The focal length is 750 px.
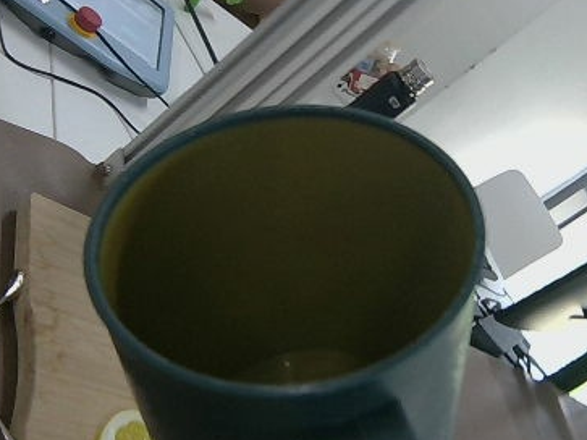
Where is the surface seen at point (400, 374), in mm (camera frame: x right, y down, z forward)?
(16, 24, 117)

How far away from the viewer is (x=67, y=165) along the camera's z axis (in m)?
0.56

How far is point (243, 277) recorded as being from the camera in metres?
0.19

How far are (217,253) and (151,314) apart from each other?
0.02 metres

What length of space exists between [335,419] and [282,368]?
0.09 metres

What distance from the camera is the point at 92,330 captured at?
481mm

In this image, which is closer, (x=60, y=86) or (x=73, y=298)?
(x=73, y=298)

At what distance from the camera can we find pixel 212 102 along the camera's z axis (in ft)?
1.82

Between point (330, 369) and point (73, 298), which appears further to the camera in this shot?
point (73, 298)

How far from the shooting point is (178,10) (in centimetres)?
106.6

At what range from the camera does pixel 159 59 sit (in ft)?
3.03

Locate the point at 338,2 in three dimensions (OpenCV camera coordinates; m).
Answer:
(0.030, -0.147, 0.499)

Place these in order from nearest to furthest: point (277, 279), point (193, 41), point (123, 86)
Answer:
point (277, 279) < point (123, 86) < point (193, 41)

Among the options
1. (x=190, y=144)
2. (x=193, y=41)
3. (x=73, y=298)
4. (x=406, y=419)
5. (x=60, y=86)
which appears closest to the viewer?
(x=406, y=419)

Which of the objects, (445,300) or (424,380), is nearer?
(424,380)

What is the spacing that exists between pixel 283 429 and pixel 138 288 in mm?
62

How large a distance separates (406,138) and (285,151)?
2.8 centimetres

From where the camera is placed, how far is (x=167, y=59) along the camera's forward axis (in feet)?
3.07

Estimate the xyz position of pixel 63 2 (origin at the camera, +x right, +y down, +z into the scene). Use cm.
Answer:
(-24.9, -23.6, 81.9)

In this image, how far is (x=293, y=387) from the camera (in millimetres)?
113

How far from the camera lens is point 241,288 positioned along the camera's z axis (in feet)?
0.62

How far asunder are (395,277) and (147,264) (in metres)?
0.06

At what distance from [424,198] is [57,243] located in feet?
1.25
